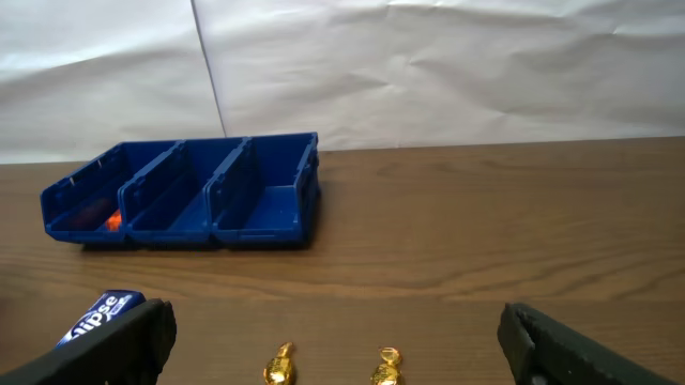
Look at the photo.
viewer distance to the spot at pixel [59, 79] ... 24in
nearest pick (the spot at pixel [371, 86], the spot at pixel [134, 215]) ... The spot at pixel [134, 215]
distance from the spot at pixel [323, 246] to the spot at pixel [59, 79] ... 23in
